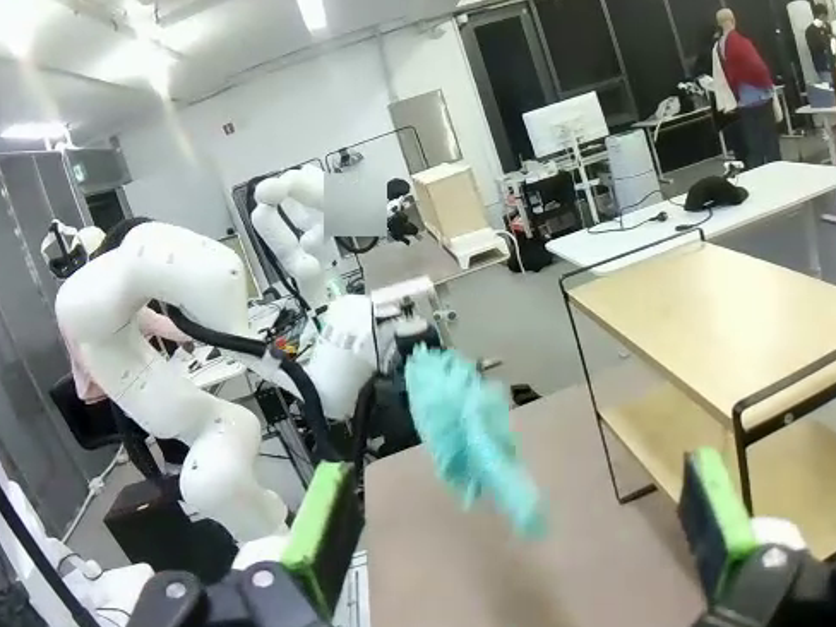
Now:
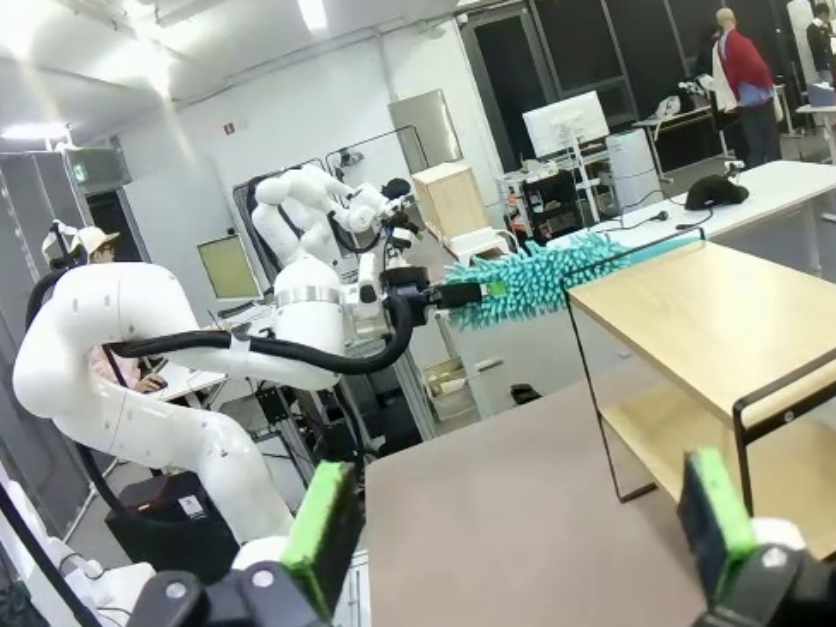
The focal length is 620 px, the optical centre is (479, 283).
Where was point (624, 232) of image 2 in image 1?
[623, 232]
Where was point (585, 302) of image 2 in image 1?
[584, 303]
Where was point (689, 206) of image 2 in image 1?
[688, 207]
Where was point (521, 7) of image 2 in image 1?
[521, 8]
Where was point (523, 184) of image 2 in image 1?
[522, 184]
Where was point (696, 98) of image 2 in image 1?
[695, 99]
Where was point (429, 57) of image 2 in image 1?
[429, 57]
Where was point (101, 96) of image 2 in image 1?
[101, 96]
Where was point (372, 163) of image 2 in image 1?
[372, 163]
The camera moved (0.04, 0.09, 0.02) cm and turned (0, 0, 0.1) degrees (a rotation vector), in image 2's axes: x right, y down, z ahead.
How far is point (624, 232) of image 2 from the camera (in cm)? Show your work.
In image 1: (623, 232)
Lens distortion: small
Without the rotation = (623, 232) rotated by (0, 0, -0.1) degrees = (623, 232)
Shift in x = 623 - 624 = -1 px, too small to triangulate
Estimated depth ≈ 216.1 cm
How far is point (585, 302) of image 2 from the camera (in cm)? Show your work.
In image 1: (584, 303)
Lens distortion: small
Without the rotation = (584, 303) rotated by (0, 0, -0.1) degrees = (584, 303)
Shift in x = 584 - 585 = -1 px, too small to triangulate
Estimated depth ≈ 70.5 cm
